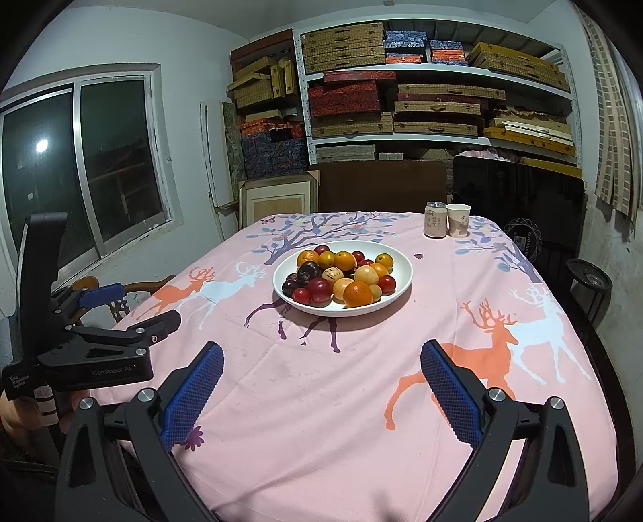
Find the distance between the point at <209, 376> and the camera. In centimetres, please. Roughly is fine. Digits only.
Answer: 10
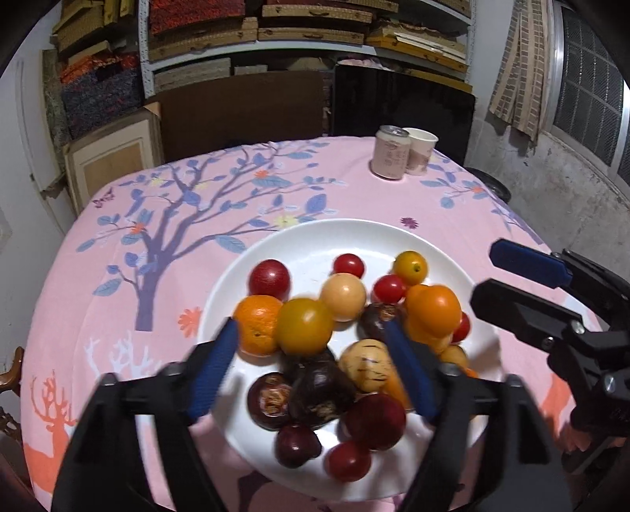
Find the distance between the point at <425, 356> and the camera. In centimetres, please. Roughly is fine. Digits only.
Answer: 8
